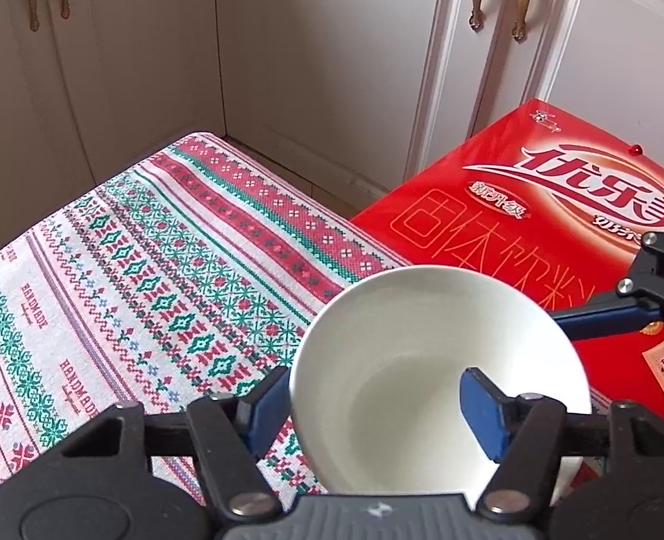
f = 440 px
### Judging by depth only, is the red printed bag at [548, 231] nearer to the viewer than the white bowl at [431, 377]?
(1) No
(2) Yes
1

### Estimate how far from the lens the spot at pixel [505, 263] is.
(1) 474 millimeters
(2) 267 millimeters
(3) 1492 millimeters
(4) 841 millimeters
2

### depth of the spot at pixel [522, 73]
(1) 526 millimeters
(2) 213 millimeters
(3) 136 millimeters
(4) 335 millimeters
1

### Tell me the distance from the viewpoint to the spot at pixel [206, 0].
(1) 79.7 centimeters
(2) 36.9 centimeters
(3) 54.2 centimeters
1

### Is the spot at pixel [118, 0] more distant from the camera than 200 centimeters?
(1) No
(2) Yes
1

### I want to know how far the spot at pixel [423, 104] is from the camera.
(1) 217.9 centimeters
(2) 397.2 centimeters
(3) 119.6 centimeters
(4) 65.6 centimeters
4

